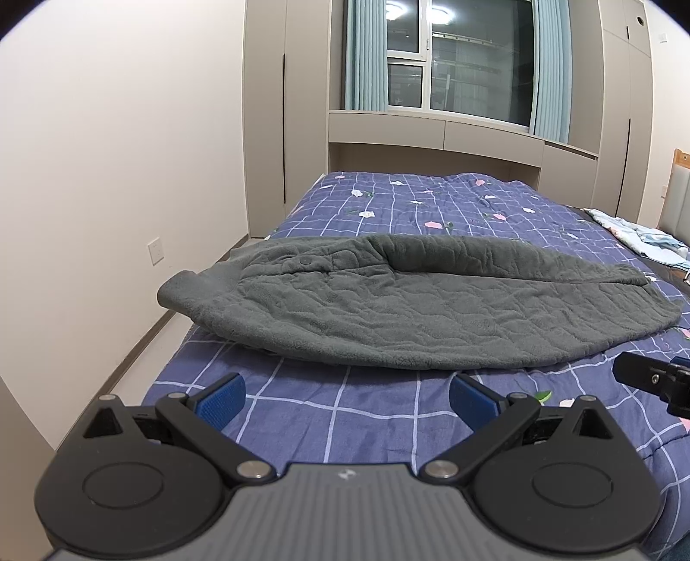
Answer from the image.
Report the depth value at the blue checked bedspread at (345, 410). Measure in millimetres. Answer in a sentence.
Its depth is about 260 millimeters.
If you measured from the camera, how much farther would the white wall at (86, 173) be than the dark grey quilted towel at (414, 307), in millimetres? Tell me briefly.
Around 323 millimeters deeper.
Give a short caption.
Gripper facing a grey quilted cloth on a bed
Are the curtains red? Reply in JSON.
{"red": false, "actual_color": "light blue"}
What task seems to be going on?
A gripper seems to be folding or spreading out a grey quilted cloth on a bed.
